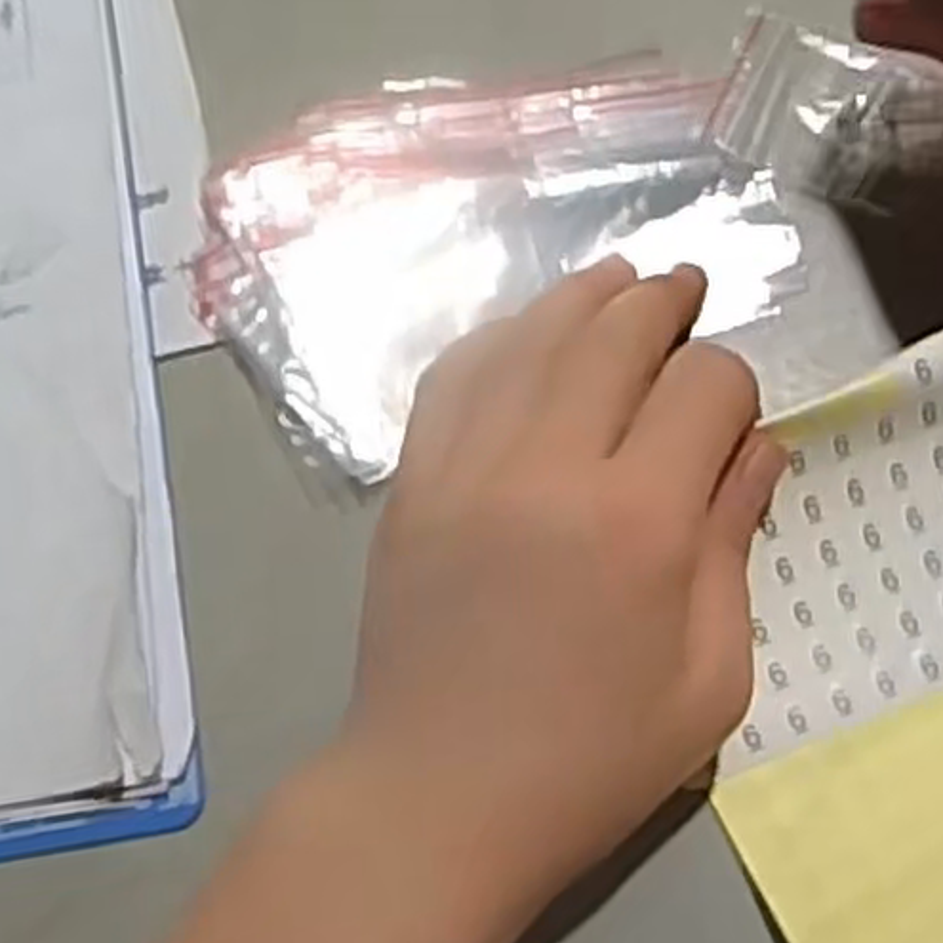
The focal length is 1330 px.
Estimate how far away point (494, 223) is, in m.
0.34
